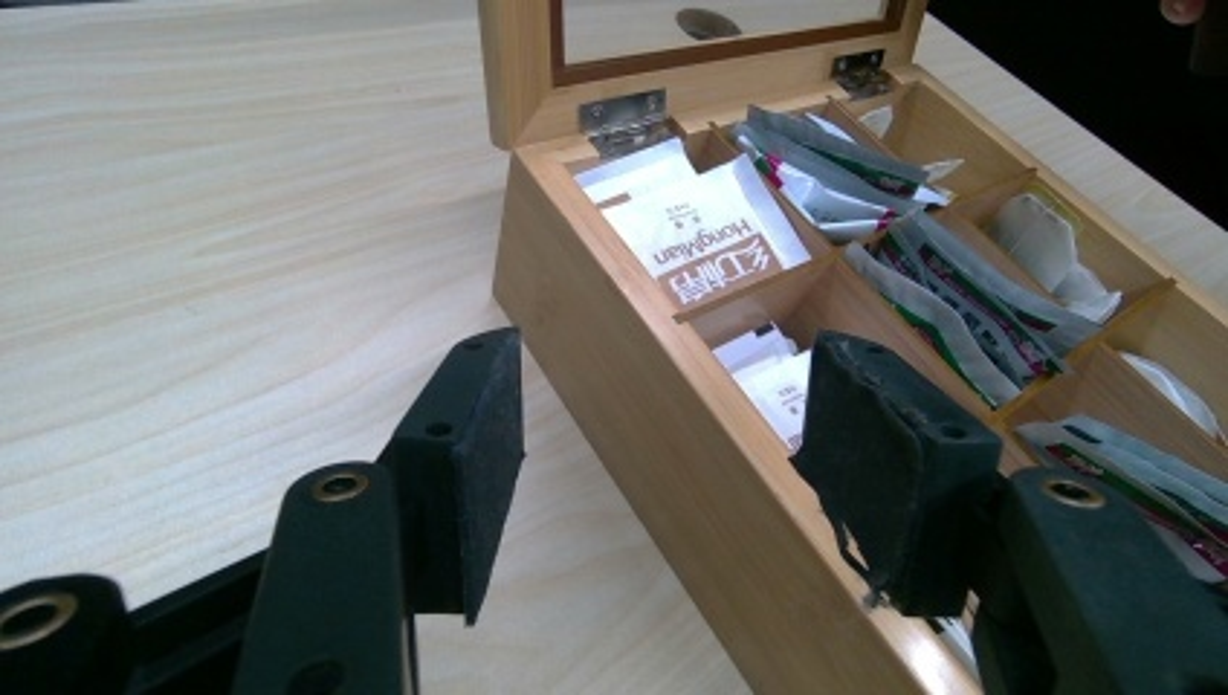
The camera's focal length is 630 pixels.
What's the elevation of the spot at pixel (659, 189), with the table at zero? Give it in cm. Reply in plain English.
Relative to the table, the height of the spot at pixel (659, 189) is 6.8 centimetres.
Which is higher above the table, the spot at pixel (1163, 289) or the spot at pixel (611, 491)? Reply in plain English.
Of the spot at pixel (1163, 289) and the spot at pixel (611, 491), the spot at pixel (1163, 289) is higher.
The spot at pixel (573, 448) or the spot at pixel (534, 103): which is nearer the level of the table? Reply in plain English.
Of the spot at pixel (573, 448) and the spot at pixel (534, 103), the spot at pixel (573, 448) is lower.
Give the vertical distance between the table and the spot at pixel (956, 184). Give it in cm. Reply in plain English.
Relative to the table, the height of the spot at pixel (956, 184) is 4.9 centimetres.
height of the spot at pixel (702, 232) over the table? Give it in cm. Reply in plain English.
The spot at pixel (702, 232) is 6.6 centimetres above the table.
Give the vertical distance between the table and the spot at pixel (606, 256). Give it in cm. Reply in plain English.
Measured up from the table, the spot at pixel (606, 256) is at 7.4 centimetres.
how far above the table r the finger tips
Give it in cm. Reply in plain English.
The tool tip's height over the table is 11.4 centimetres.
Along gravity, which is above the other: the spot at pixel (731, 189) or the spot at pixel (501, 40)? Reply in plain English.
The one that's higher is the spot at pixel (501, 40).
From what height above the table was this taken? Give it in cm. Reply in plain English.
The camera is 20.6 centimetres above the table.
